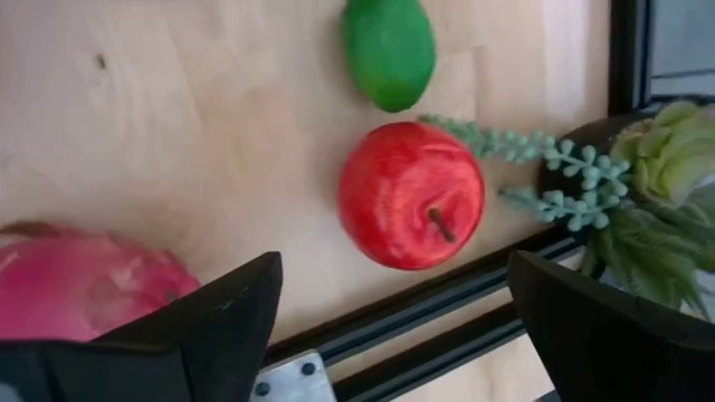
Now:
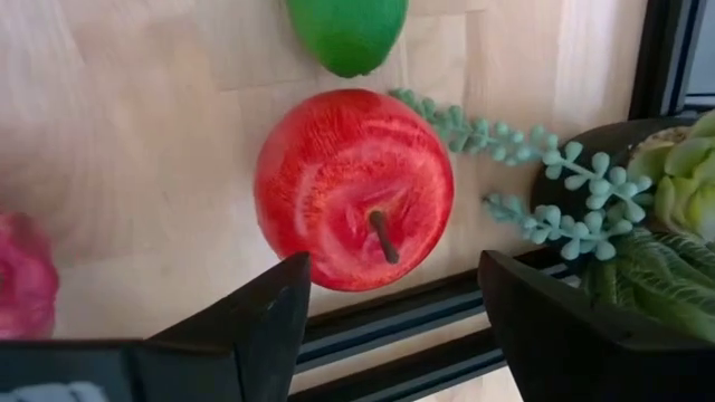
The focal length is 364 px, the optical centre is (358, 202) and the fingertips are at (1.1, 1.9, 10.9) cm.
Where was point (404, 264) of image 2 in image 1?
[457, 244]
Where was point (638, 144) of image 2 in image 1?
[616, 136]
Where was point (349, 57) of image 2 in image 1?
[397, 99]
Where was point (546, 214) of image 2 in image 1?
[553, 198]
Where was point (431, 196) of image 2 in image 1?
[470, 194]
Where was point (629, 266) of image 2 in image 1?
[620, 230]
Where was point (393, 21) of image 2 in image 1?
[428, 69]
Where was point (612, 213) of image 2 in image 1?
[603, 191]
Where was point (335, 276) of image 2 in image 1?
[409, 258]
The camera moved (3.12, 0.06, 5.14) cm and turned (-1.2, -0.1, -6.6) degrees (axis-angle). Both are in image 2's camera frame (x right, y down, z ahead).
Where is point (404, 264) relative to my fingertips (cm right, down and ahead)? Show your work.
Match in image 1: (457, 244)
Lens distortion: small
With the camera's turn undone = (457, 244) rotated by (1.2, 0.1, 6.6) degrees = (452, 247)
Parallax in x = 452 − 404 = 48 px
Pixels from centre = 452 − 358 = 94 px
Depth = (focal length × move right − pixels from centre × move ahead) ÷ parallax = (364 × 3.12 − 94 × 5.14) ÷ 48 = (1135.68 − 483.16) ÷ 48 = 652.52 ÷ 48 = 13.6 cm
Right of the camera = (x − centre x) × depth ÷ focal length = (404 − 358) × 13.6 ÷ 364 = 1.7 cm
Down from the camera = (y − centre y) × depth ÷ focal length = (264 − 202) × 13.6 ÷ 364 = 2.3 cm
Offset = (right, down, depth) − fingertips = (1.7, 2.3, 13.6) − (1.1, 1.9, 10.9) = (0.6, 0.4, 2.7) cm
Between the fingers? no
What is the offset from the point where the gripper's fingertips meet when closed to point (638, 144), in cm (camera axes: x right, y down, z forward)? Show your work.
Match in image 1: (616, 136)
Lens distortion: small
With the camera's turn undone = (616, 136) rotated by (1.2, 0.1, 6.6) degrees = (624, 158)
Parallax in x = 624 − 638 = -14 px
Pixels from centre = 624 − 358 = 266 px
Depth = (focal length × move right − pixels from centre × move ahead) ÷ parallax = (364 × 3.12 − 266 × 5.14) ÷ (-14) = (1135.68 − 1367.24) ÷ (-14) = -231.56 ÷ (-14) = 16.5 cm
Right of the camera ≈ 12.9 cm
Down from the camera ≈ -2.7 cm
Offset = (right, down, depth) − fingertips = (12.9, -2.7, 16.5) − (1.1, 1.9, 10.9) = (11.8, -4.6, 5.6) cm
Between the fingers? no
